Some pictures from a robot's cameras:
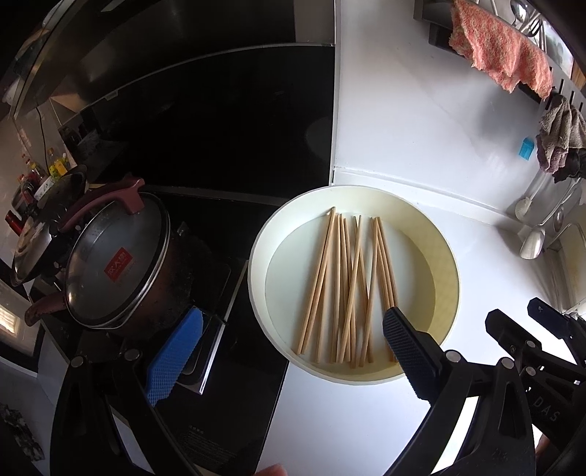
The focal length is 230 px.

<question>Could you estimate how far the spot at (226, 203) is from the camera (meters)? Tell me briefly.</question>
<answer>Roughly 0.450 metres.</answer>
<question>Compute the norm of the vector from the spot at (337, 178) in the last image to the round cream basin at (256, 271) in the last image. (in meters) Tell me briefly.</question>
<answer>Approximately 0.272 metres.</answer>
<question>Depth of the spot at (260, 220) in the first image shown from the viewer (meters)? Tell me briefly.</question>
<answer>Roughly 0.418 metres.</answer>
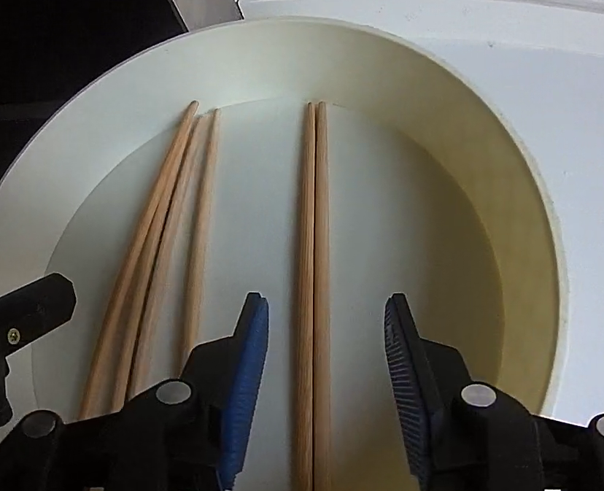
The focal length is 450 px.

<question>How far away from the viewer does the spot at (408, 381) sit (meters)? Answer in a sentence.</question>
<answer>Its depth is about 0.089 metres.</answer>
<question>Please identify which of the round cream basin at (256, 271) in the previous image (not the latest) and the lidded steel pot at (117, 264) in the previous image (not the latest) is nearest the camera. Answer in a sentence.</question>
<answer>That would be the lidded steel pot.</answer>
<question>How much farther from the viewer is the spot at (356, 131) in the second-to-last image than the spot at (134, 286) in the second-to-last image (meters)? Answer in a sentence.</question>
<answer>I'd say 0.183 metres.</answer>
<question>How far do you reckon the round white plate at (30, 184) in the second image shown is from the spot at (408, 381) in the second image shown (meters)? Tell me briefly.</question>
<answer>~0.246 metres</answer>
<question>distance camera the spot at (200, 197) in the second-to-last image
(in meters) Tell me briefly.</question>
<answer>Around 0.466 metres.</answer>
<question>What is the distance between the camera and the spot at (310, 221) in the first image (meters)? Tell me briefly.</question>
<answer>Close to 0.376 metres.</answer>
